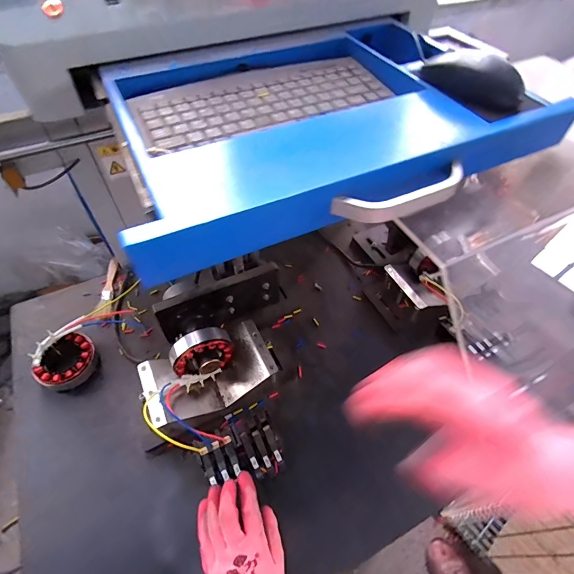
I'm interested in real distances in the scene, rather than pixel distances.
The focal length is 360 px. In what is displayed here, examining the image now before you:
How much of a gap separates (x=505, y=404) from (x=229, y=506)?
0.32m

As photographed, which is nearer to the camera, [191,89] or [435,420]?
[435,420]

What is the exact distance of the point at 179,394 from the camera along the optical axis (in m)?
0.52

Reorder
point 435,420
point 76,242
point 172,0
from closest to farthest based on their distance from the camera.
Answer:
point 435,420, point 172,0, point 76,242

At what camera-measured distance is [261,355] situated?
53.6 cm

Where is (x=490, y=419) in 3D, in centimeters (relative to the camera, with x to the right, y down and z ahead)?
(12.7, 8.3, 22.5)

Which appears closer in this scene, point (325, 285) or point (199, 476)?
point (199, 476)

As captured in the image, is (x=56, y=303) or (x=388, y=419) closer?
(x=388, y=419)

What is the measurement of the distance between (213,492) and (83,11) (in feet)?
1.85

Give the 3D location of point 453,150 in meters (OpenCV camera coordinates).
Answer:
(0.155, -0.128, 0.337)

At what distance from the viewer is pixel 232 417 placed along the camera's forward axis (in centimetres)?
53.5

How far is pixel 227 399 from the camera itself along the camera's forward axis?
526 millimetres

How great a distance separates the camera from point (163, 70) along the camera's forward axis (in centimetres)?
43.7

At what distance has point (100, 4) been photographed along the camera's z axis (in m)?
0.39

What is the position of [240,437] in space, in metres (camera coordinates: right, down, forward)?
(-0.064, 0.206, 0.494)

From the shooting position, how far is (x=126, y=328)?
0.62 m

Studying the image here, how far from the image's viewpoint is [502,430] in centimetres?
22.2

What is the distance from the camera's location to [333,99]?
1.382ft

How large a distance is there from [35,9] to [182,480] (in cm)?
57.4

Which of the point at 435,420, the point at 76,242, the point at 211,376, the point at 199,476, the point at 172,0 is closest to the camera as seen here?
the point at 435,420

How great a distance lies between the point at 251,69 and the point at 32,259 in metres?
1.11

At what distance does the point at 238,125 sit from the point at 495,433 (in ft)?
1.18

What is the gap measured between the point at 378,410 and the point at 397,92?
1.281ft
